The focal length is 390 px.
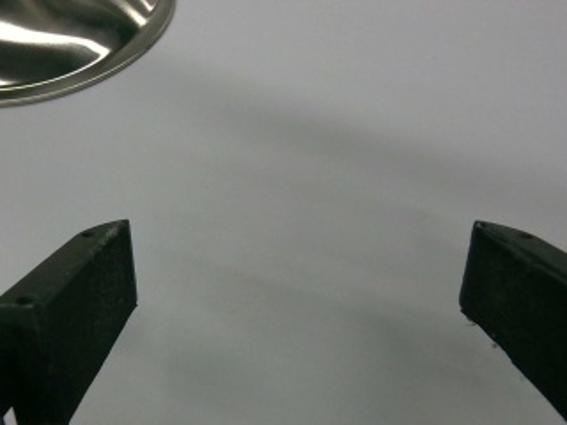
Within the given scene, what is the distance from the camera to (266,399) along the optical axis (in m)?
0.107

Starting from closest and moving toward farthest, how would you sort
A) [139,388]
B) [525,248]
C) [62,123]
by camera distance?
[525,248]
[139,388]
[62,123]

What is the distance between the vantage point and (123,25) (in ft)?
0.597

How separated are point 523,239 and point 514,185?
81 millimetres

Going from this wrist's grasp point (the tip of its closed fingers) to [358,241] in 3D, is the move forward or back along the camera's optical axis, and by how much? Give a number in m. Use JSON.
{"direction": "forward", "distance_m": 0.020}

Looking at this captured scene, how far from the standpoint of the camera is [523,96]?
0.172 m

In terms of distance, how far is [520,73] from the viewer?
0.180 m

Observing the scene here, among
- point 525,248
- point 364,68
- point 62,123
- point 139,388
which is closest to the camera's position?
point 525,248

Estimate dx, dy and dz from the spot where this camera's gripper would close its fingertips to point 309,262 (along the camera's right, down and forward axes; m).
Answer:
(0.005, 0.010, 0.016)

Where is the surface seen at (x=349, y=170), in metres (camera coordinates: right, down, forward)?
(0.025, -0.016, 0.148)

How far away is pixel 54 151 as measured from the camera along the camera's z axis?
0.483ft

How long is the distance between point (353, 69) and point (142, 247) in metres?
0.120

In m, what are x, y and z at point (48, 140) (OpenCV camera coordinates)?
(-0.095, -0.029, 0.150)

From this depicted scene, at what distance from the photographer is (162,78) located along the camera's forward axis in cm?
17.0

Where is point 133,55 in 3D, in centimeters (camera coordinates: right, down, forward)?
(-7.0, -7.3, 17.4)

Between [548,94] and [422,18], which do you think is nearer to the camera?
[548,94]

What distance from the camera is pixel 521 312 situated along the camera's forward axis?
7.4 cm

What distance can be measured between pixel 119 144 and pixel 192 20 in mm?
83

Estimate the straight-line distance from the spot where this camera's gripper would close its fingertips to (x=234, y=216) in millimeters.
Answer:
31

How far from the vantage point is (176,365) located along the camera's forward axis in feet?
0.360

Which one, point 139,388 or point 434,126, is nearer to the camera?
point 139,388

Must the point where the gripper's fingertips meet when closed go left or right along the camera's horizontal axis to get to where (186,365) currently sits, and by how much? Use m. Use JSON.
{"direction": "left", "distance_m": 0.031}

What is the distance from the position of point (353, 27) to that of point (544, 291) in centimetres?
16.3

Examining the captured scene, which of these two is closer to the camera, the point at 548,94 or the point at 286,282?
the point at 286,282

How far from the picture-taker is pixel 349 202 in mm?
141

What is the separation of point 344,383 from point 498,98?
0.454ft

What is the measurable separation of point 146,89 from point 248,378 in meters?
0.127
